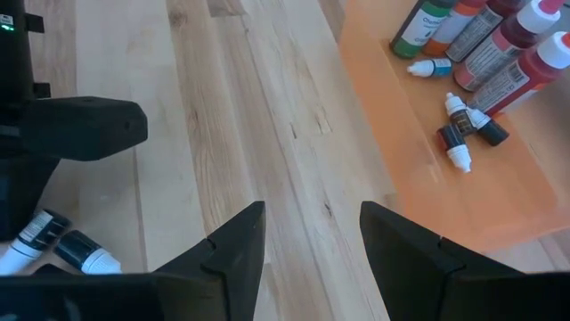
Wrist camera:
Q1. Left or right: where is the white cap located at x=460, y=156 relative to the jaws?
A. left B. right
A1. B. right

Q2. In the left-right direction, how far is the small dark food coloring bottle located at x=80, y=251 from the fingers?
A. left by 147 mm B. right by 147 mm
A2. A. left by 147 mm

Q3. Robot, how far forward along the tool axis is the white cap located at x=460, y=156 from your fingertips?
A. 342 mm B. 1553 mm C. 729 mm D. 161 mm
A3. D. 161 mm

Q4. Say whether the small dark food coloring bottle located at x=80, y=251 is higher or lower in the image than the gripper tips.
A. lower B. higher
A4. A. lower

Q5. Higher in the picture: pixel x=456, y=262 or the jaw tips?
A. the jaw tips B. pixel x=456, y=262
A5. A. the jaw tips

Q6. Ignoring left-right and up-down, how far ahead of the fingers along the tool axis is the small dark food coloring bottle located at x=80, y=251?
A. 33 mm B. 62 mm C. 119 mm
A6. B. 62 mm

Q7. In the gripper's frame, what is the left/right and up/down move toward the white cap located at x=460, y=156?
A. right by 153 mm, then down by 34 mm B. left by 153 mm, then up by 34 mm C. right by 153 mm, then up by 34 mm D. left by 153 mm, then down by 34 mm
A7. A. right by 153 mm, then down by 34 mm

